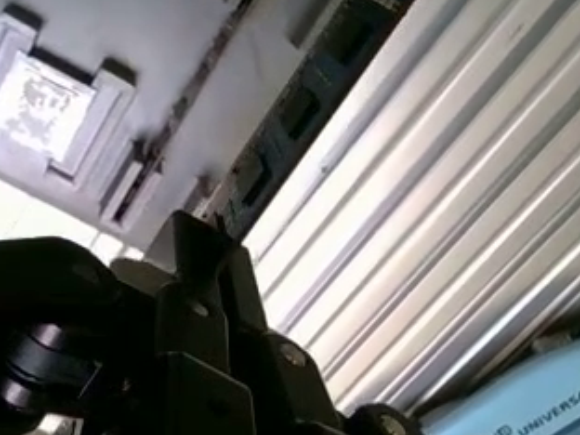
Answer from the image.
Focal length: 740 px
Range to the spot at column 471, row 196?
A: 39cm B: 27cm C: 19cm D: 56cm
A
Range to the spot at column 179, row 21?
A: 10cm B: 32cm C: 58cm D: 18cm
B
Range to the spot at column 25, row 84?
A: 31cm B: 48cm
A
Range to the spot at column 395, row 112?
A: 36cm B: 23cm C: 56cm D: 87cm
A
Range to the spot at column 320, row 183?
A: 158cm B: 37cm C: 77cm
B
